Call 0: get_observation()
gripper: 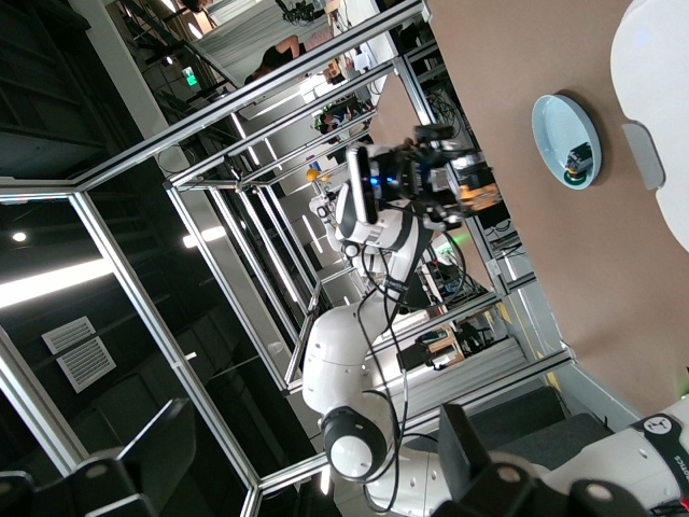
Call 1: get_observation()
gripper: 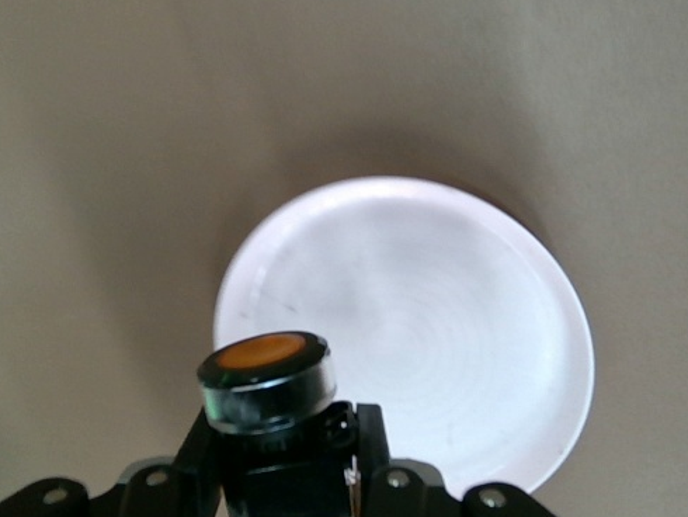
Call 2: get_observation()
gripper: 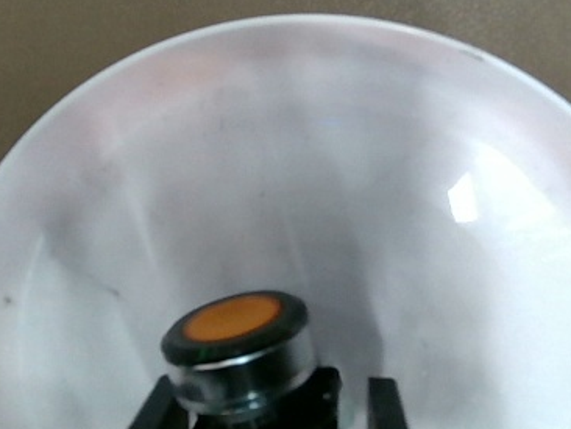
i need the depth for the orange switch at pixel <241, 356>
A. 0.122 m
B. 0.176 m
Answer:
A
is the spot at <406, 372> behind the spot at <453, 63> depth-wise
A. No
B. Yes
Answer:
B
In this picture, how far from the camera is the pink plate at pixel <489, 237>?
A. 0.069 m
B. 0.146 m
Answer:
B
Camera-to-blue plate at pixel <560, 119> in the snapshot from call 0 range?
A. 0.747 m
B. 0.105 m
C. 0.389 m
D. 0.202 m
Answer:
A
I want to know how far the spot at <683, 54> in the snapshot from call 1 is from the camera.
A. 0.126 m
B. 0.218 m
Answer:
B
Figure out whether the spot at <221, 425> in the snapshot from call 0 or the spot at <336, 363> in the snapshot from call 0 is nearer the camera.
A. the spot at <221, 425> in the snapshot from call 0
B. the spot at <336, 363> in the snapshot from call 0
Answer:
B
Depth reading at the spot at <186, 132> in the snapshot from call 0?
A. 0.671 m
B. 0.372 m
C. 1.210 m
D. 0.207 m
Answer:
C
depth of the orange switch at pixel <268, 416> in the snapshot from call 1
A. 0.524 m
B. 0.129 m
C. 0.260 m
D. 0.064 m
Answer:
B
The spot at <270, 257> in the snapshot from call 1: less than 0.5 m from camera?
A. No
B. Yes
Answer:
B
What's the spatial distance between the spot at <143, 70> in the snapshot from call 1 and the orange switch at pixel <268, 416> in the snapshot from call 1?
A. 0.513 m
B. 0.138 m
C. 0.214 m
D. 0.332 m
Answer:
C
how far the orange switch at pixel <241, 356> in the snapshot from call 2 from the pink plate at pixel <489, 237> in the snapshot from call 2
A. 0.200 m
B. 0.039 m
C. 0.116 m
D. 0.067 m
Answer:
D
